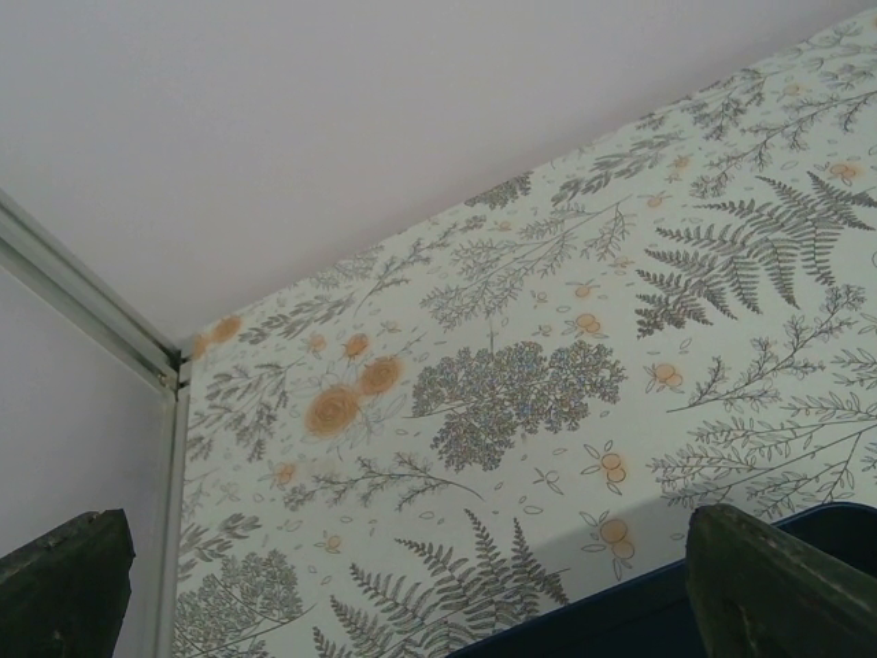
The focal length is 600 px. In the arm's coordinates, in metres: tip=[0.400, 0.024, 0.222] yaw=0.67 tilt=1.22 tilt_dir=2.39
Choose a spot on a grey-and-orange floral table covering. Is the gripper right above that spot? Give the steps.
Grey-and-orange floral table covering: at (659, 336)
Spot straight below the gripper: below the picture
Gap right in the picture ≈ 0.074 m
Gap up in the picture ≈ 0.190 m
Picture right, in the arm's axes = (cos(yaw), sin(yaw)) = (cos(0.67), sin(0.67)) = (0.784, 0.621)
Picture up, in the arm's axes = (-sin(yaw), cos(yaw)) = (-0.621, 0.784)
Move = gap right · picture right + gap up · picture up = 0.074 · (0.784, 0.621) + 0.190 · (-0.621, 0.784) = (-0.060, 0.195) m
Target = tip + move = (0.400, 0.024) + (-0.060, 0.195) = (0.340, 0.219) m
Length of the move = √((-0.060)² + 0.195²) = 0.204 m
Lined up (within 0.02 m)? 0.204 ≥ 0.02, so no
